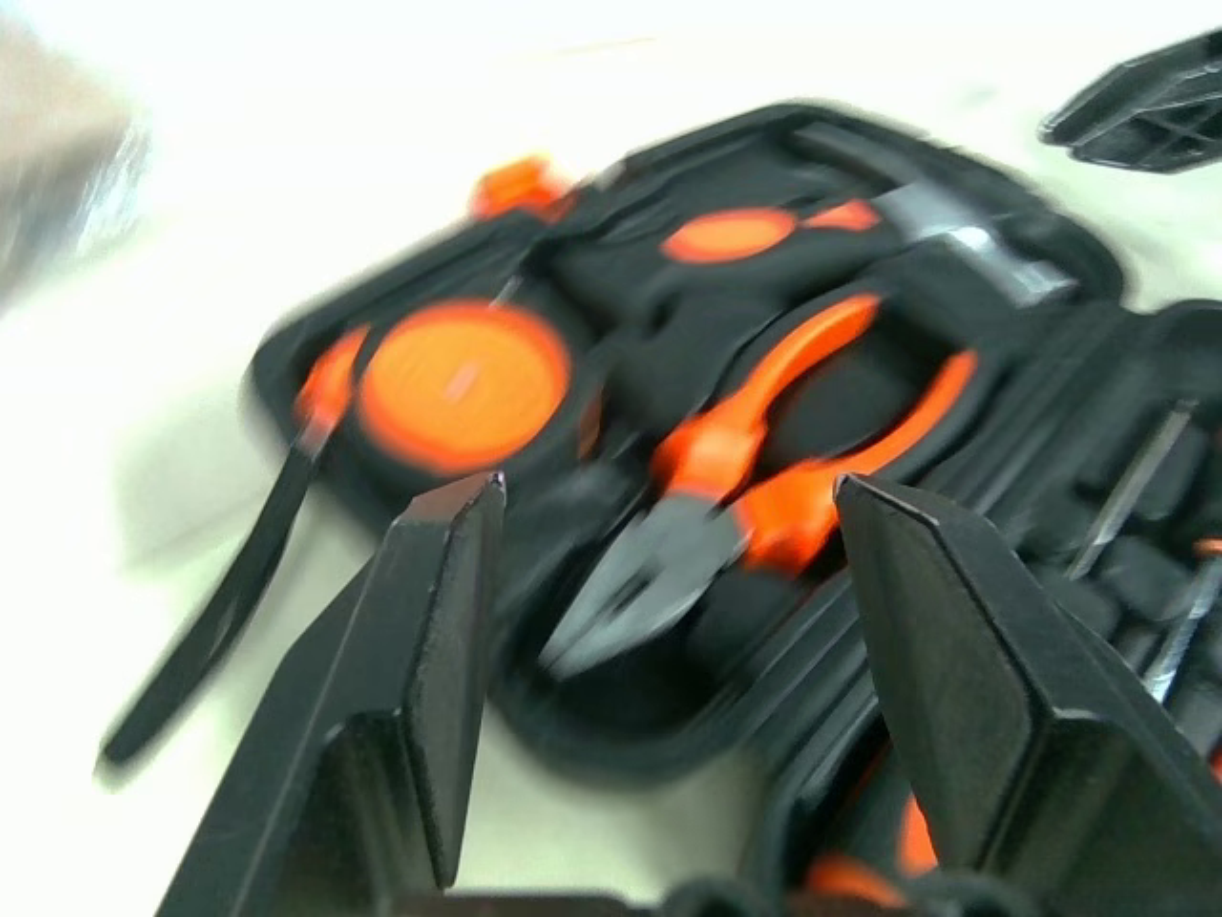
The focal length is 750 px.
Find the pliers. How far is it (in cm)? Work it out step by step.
Pixel: (659, 564)
Edge pixels: (674, 431), (811, 558)
Size in pixels = sqrt((811 - 674)^2 + (558 - 431)^2) = 187 px
Physical size: about 4.1 cm
Distance = focal length * physical size / size in pixels = 750 * 4.1 / 187 = 16.4 cm
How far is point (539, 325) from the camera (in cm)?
18.1
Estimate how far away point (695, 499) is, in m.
0.162
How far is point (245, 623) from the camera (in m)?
0.155
